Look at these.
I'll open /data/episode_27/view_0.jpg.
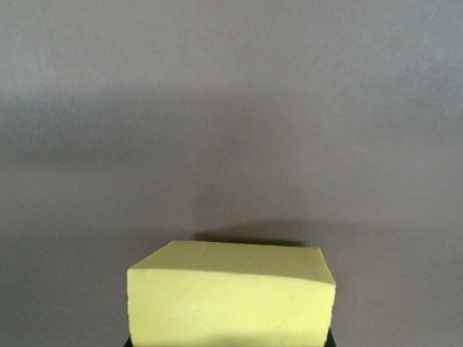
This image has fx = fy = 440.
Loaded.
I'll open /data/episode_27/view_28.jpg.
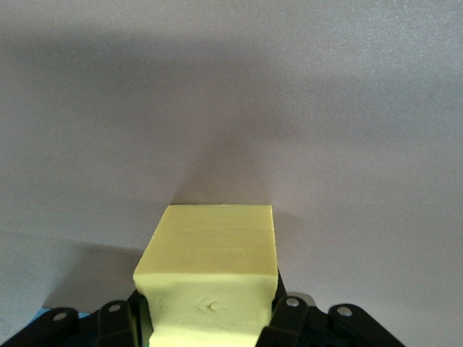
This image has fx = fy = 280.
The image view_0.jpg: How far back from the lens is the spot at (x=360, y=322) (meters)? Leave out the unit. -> 0.203
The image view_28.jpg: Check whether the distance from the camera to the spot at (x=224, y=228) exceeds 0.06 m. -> Yes
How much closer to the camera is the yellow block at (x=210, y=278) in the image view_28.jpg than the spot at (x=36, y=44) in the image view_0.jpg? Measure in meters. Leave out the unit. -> 0.079
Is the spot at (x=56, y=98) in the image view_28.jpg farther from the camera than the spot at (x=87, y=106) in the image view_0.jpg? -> No
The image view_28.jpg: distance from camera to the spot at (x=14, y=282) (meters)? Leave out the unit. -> 0.210
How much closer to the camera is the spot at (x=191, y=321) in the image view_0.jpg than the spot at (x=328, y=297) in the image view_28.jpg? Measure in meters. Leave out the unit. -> 0.060
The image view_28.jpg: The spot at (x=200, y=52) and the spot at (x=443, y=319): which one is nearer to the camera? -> spot at (x=200, y=52)
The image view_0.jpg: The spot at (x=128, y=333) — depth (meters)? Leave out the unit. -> 0.215
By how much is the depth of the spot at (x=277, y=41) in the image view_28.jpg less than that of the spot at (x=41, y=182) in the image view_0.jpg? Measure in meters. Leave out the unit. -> 0.077
